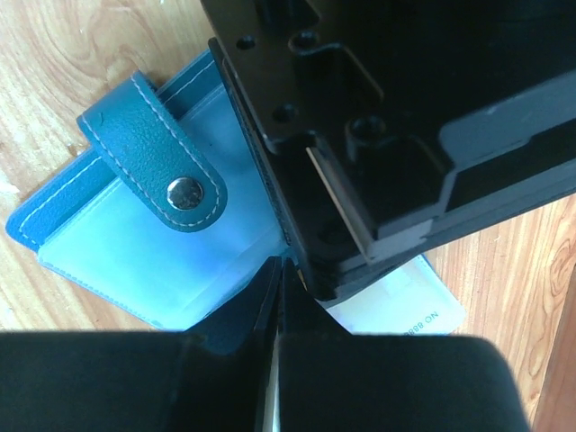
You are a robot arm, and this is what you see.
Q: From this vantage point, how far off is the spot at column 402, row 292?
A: approx. 5.9 inches
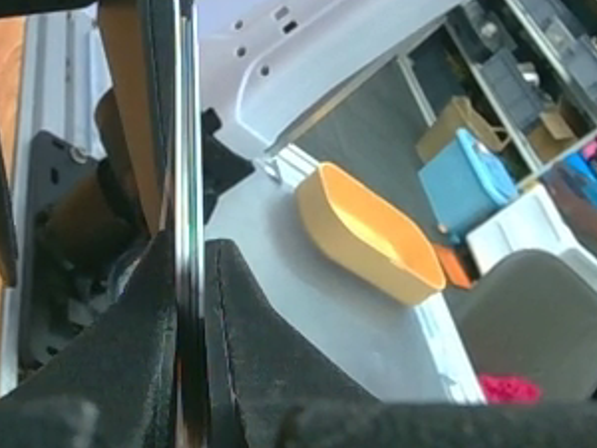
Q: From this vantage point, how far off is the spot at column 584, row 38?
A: approx. 184.2 inches
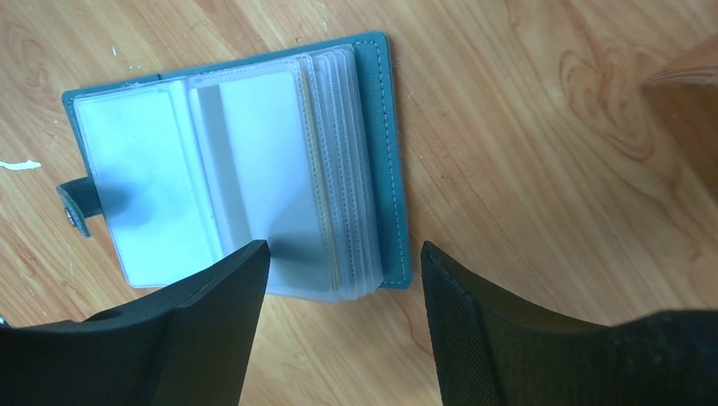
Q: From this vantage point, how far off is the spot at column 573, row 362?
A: approx. 1.9 inches
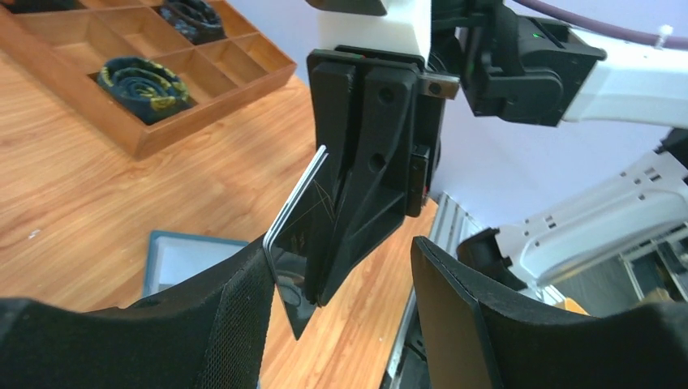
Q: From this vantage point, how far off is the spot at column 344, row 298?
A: approx. 17.5 inches
